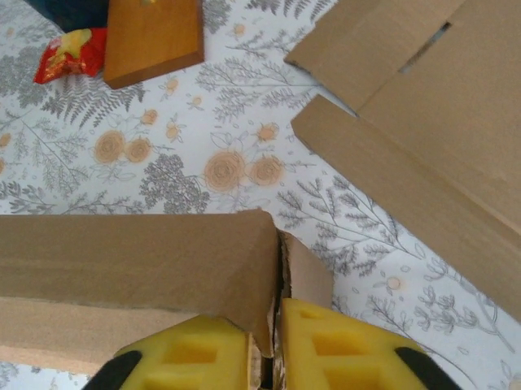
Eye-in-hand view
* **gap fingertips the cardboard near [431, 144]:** 213 millimeters
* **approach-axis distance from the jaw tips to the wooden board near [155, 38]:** 326 millimeters
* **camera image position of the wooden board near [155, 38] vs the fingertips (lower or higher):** higher
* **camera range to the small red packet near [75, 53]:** 366 millimeters
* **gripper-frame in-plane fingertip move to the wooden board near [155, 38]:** 120 millimeters left and 81 millimeters up
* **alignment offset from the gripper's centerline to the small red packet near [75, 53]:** 217 millimeters left and 67 millimeters up
